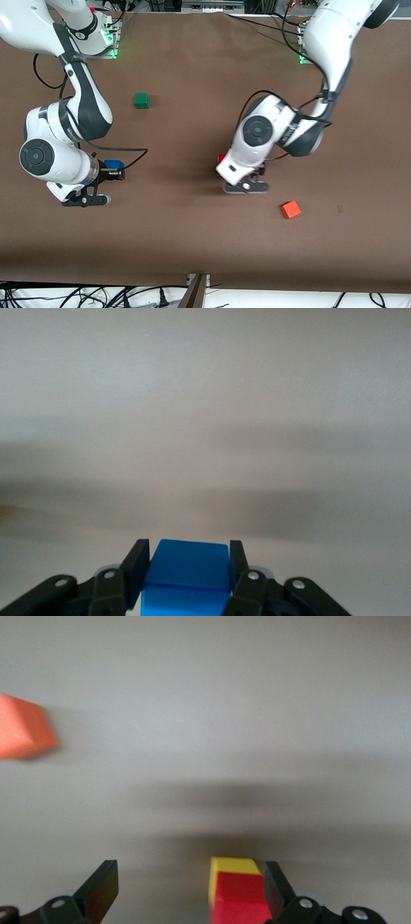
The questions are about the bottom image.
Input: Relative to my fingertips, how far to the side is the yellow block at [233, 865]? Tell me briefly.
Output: 4.0 centimetres to the right.
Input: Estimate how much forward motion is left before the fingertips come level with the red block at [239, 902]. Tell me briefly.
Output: Close to 4.0 centimetres.
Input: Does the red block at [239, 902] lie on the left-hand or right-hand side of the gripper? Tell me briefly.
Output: Right for the red block at [239, 902].
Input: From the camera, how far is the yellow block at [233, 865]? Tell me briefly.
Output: 27.7 centimetres from the camera.
